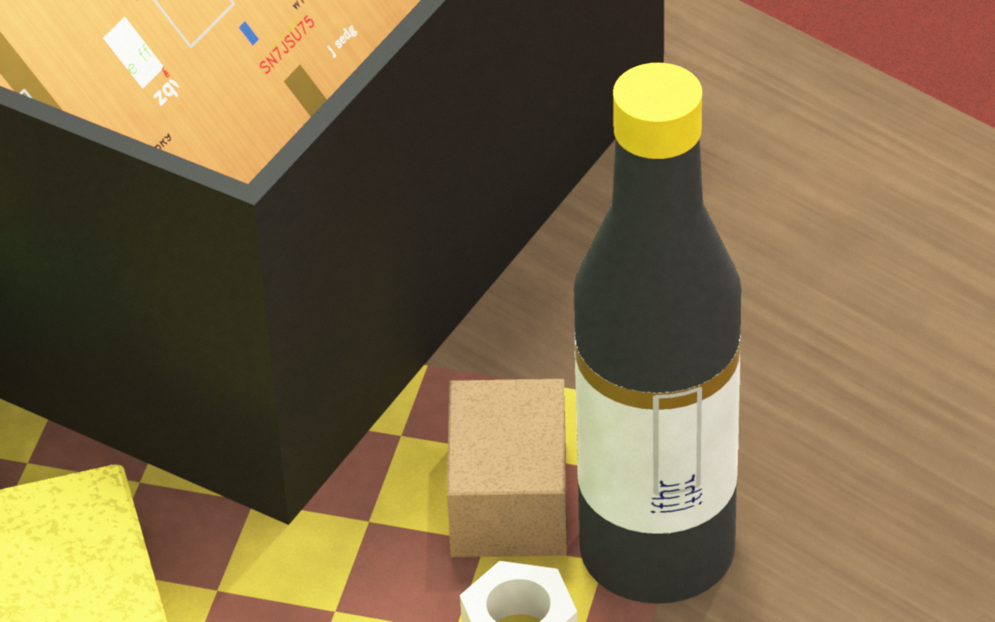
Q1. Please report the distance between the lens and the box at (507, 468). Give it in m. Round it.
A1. 1.4

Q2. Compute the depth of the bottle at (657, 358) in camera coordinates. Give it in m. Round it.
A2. 1.3

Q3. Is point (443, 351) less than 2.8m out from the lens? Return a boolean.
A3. true

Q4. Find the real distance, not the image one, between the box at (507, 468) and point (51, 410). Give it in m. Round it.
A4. 0.2

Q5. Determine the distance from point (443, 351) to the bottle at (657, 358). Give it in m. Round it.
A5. 0.2

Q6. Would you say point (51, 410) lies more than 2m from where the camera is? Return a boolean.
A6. false

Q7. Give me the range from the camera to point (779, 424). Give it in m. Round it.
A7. 1.4

